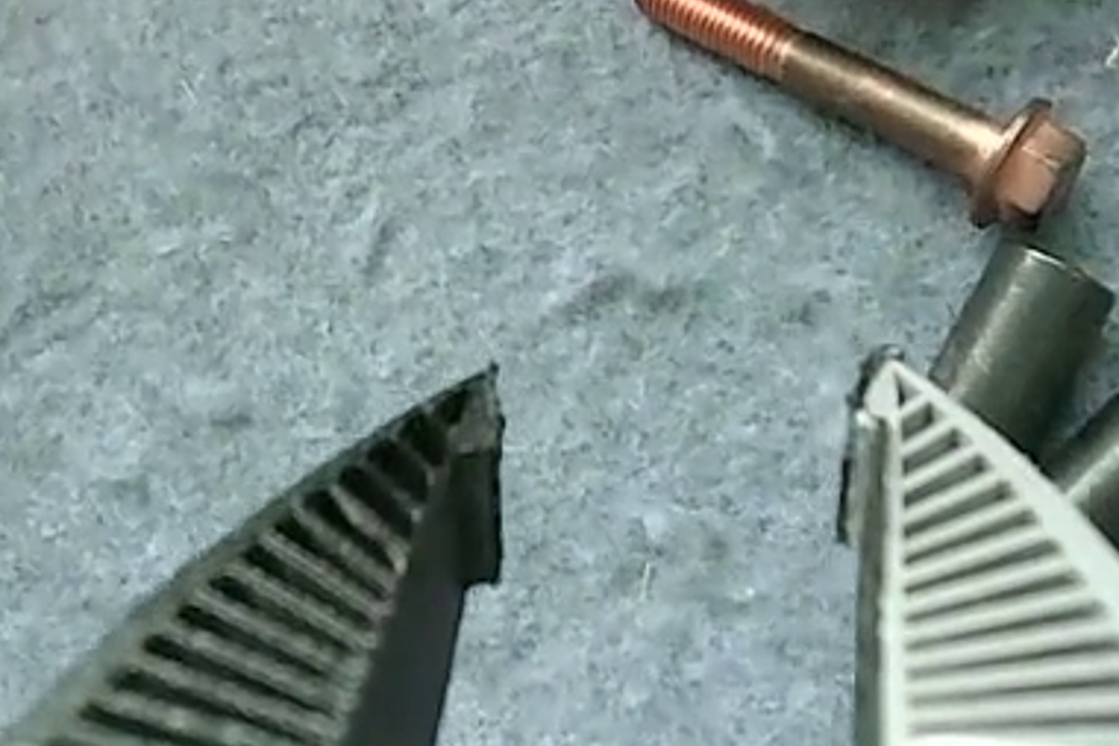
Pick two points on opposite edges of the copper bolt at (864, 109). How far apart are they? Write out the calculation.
Physical size: about 6.4 cm
Opposite edges: (695, 46), (1069, 185)
Apparent size = sqrt((1069 - 695)^2 + (185 - 46)^2) = 399 px
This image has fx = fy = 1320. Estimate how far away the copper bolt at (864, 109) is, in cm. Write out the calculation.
Depth = focal length * physical size / apparent size = 1320 * 6.4 / 399 = 21.2 cm
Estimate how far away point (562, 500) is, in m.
0.222
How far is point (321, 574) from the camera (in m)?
0.100
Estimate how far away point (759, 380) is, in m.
0.212
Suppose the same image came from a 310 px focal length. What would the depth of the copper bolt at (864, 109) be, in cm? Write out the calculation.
Depth = focal length * physical size / apparent size = 310 * 6.4 / 399 = 5.0 cm
